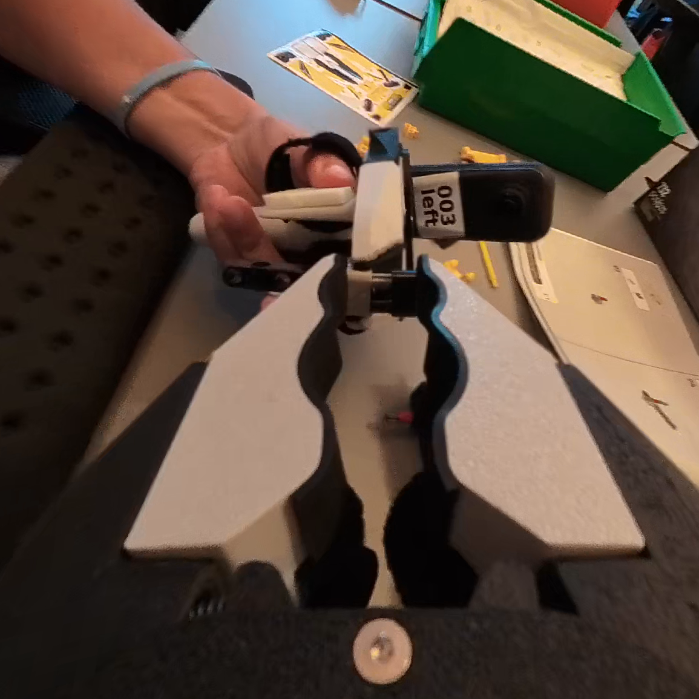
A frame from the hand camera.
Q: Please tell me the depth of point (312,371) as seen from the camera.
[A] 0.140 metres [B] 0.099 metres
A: [B]
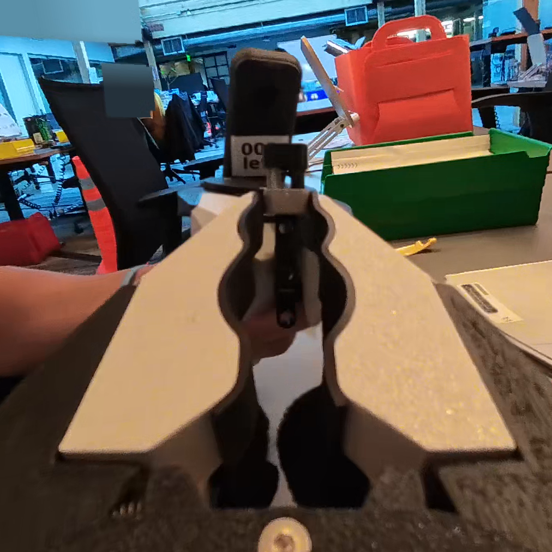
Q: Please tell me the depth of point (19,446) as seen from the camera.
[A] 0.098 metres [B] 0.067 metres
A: [B]
